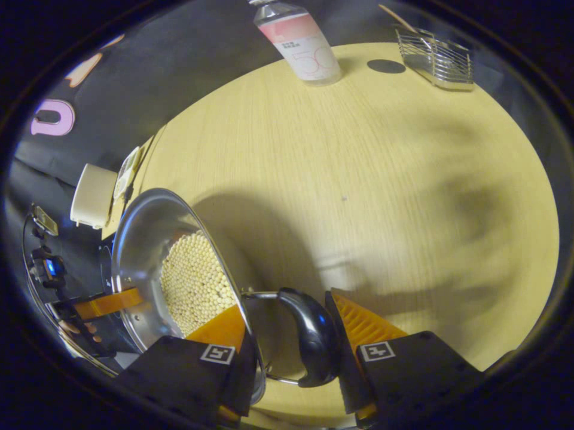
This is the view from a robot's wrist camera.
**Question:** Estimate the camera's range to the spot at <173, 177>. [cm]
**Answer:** 29 centimetres

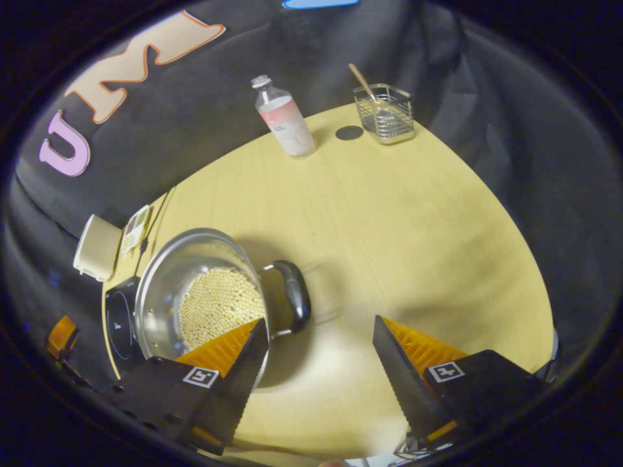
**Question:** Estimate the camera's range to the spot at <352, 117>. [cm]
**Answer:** 40 centimetres

